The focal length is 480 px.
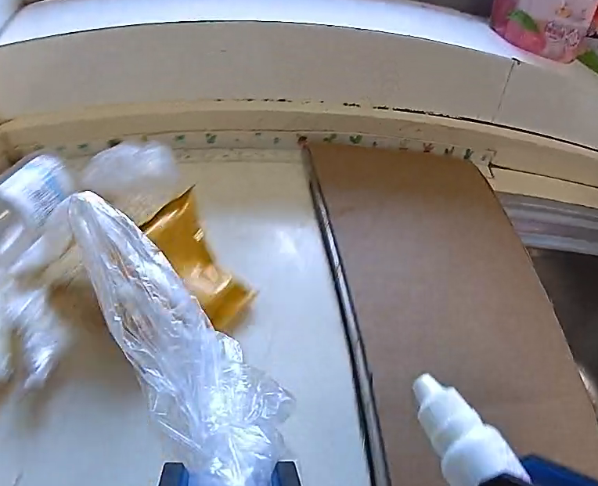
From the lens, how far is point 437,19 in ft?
1.328

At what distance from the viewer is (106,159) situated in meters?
0.302

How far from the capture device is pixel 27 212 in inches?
9.98

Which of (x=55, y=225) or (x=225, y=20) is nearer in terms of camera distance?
(x=55, y=225)

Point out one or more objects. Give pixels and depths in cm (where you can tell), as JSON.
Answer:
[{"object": "brown cardboard sheet", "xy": [426, 297], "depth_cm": 30.4}, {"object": "crumpled clear plastic bag", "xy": [176, 329]}, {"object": "yellow foil pouch", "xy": [199, 266], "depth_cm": 27.2}, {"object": "clear labelled plastic bottle", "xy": [27, 196]}]

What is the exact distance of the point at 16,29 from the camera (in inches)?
12.29

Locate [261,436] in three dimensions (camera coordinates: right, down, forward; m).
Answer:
(-0.009, 0.051, 0.121)

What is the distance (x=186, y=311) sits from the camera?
0.463 ft

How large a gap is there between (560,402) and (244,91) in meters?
0.318

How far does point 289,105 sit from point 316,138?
36 millimetres

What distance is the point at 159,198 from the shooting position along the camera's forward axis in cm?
30.9

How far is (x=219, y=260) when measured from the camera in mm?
311

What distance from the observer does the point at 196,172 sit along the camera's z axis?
1.216 feet

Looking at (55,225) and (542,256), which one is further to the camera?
(542,256)

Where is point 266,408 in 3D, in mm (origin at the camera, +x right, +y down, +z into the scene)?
(-9, 46, 129)

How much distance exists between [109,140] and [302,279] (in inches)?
7.69

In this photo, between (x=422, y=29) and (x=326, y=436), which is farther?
(x=422, y=29)

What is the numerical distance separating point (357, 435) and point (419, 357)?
0.061 m
